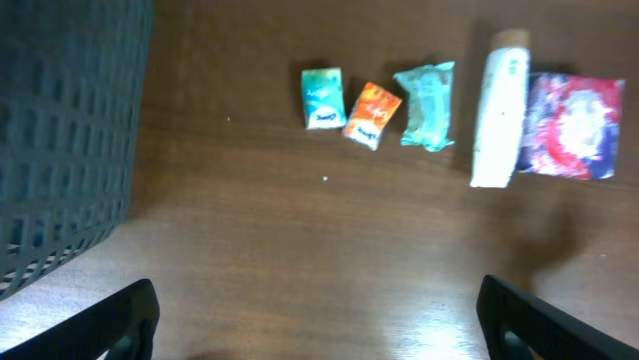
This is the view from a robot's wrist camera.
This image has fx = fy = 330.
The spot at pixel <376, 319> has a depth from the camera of 45.3 cm.
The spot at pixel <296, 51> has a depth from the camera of 44.0 cm.
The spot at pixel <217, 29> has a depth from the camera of 42.9 cm.
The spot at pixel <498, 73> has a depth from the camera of 42.8 cm.
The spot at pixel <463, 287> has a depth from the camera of 46.6 cm.
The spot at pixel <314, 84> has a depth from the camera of 41.1 cm.
